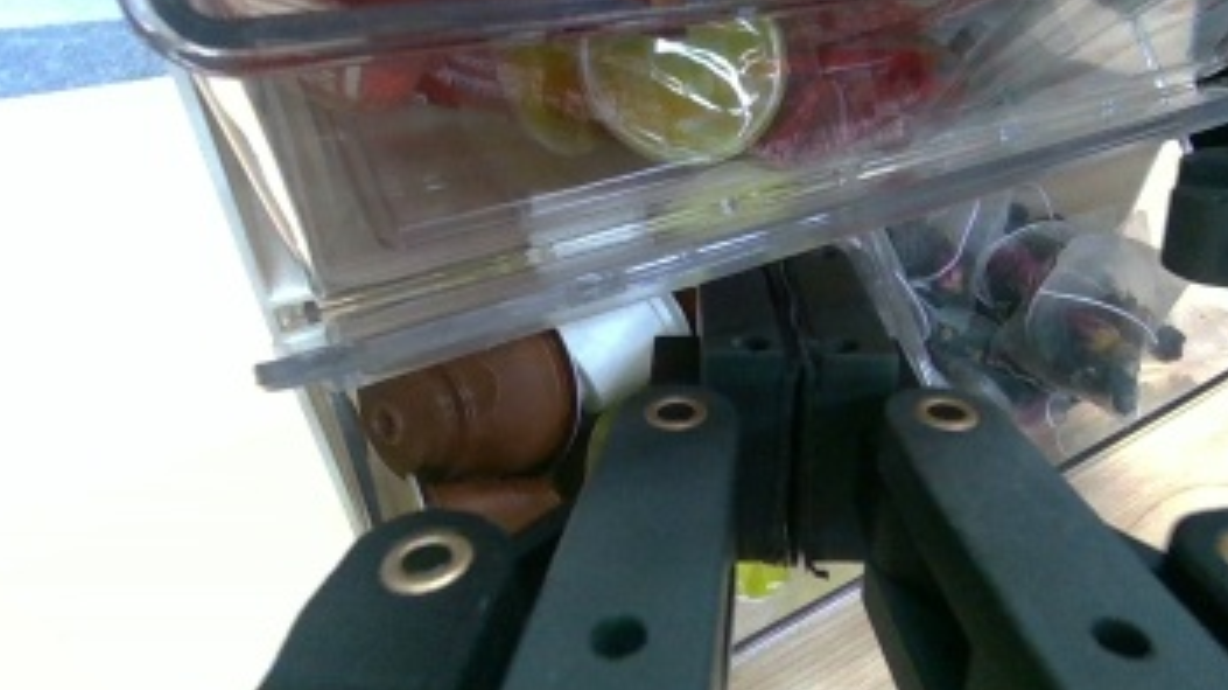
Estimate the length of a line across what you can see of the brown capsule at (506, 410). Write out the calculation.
Real size ≈ 4.4 cm
Edges: (378, 449), (576, 390)
Size in the image = √((576 - 378)² + (449 - 390)²) = 207 px
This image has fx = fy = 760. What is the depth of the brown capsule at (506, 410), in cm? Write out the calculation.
Depth = focal length · real size / size in the image = 760 · 4.4 / 207 = 16.2 cm
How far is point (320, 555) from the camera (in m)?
0.222
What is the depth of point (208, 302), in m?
0.268
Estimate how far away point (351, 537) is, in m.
0.227
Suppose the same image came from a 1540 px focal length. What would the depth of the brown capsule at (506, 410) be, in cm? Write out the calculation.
Depth = focal length · real size / size in the image = 1540 · 4.4 / 207 = 32.7 cm
